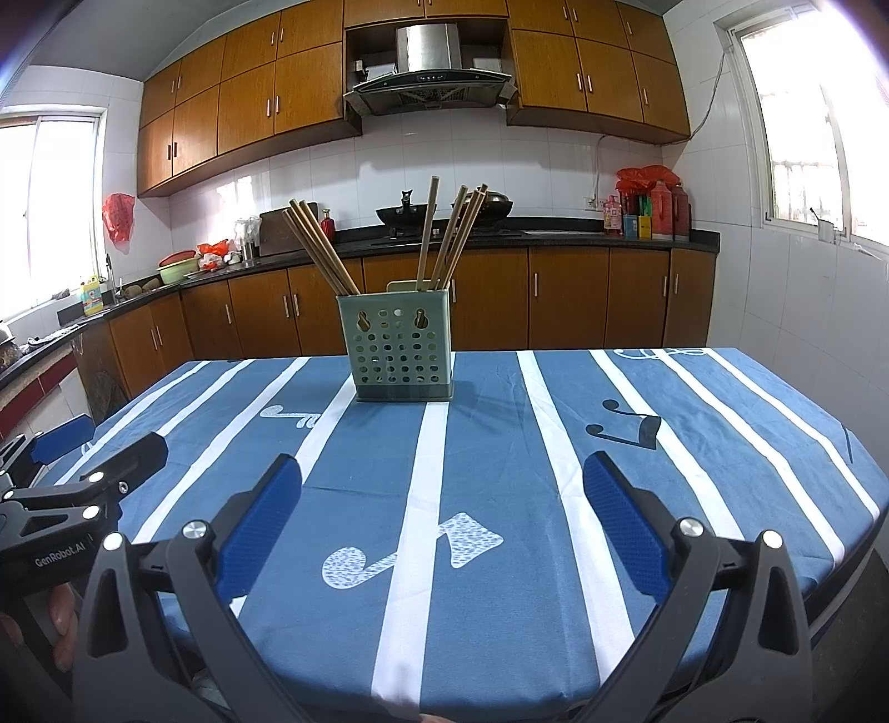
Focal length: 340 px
Would you mind estimating how wide the green perforated utensil holder at pixel [396, 332] is?
A) 12.9 cm B) 6.5 cm
A)
The chopstick at pixel [449, 237] vs the green perforated utensil holder at pixel [396, 332], which is nearer the lens?
A) the green perforated utensil holder B) the chopstick
B)
Who's farther from the camera here, the dark music note at pixel [649, 425] or the cloth at pixel [443, 570]?
A) the cloth B) the dark music note
B)
